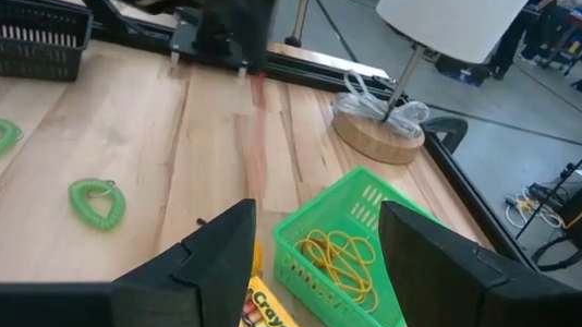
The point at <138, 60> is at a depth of 20 in.
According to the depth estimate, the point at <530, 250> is 74 in from the camera.
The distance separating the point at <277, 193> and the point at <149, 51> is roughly 13 in.
